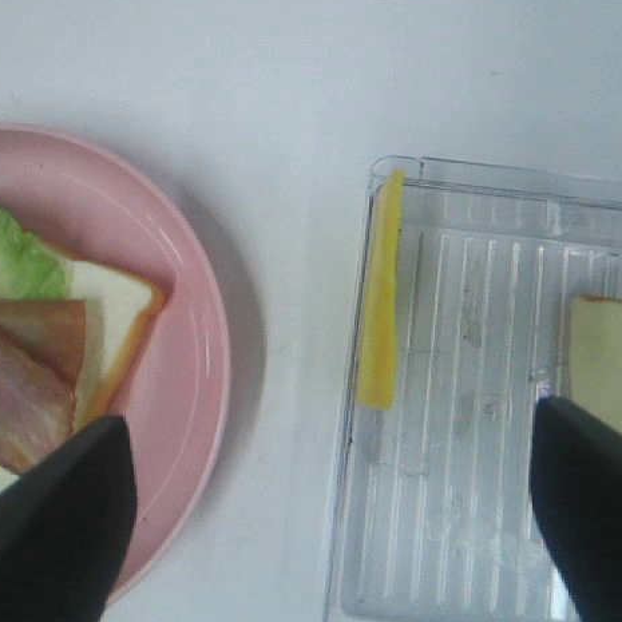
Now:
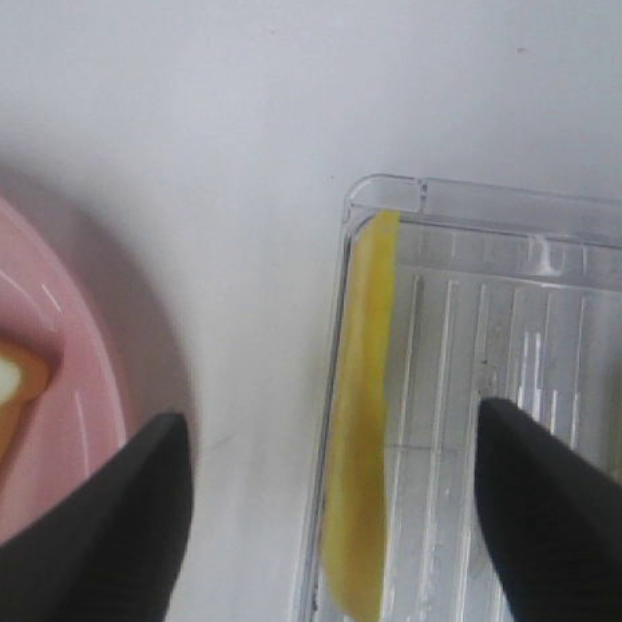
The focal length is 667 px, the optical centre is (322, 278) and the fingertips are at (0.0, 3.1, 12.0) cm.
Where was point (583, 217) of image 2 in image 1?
[539, 181]
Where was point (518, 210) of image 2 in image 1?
[491, 177]
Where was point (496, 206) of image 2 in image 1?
[472, 175]
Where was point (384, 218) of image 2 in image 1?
[395, 175]
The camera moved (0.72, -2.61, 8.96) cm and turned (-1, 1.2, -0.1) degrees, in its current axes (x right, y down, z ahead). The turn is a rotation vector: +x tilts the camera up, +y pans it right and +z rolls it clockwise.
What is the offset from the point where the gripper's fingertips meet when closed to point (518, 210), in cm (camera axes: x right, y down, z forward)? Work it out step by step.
Match in image 1: (491, 177)
Lens distortion: small
With the camera's turn undone = (491, 177) rotated by (1, -1.2, 0.1) degrees = (477, 166)
Disparity in y = 166 - 210 = -44 px
Pixels from centre = 166 - 278 = -112 px
Depth = (focal length * move down - pixels from centre * move ahead) / disparity = (667 * (-2.61) - (-112) * 8.96) / (-44) = (-1740.87 - (-1003.52)) / (-44) = -737.35 / (-44) = 16.8 cm
Right of the camera = (x - centre x) * depth / focal length = (518 - 322) * 16.8 / 667 = 4.9 cm
Down from the camera = (y - centre y) * depth / focal length = (210 - 278) * 16.8 / 667 = -1.7 cm
From the fingertips = (right, down, depth) - fingertips = (4.9, -1.7, 16.8) - (0.0, 3.1, 12.0) = (4.9, -4.8, 4.8) cm
Between the fingers? no
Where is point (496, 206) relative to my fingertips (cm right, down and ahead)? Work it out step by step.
Match in image 1: (472, 175)
Lens distortion: small
With the camera's turn undone = (472, 175) rotated by (1, -1.2, 0.1) degrees = (458, 164)
Disparity in y = 164 - 206 = -42 px
Pixels from centre = 164 - 278 = -114 px
Depth = (focal length * move down - pixels from centre * move ahead) / disparity = (667 * (-2.61) - (-114) * 8.96) / (-42) = (-1740.87 - (-1021.44)) / (-42) = -719.43 / (-42) = 17.1 cm
Right of the camera = (x - centre x) * depth / focal length = (496 - 322) * 17.1 / 667 = 4.5 cm
Down from the camera = (y - centre y) * depth / focal length = (206 - 278) * 17.1 / 667 = -1.8 cm
From the fingertips = (right, down, depth) - fingertips = (4.5, -1.8, 17.1) - (0.0, 3.1, 12.0) = (4.5, -4.9, 5.1) cm
Between the fingers? no
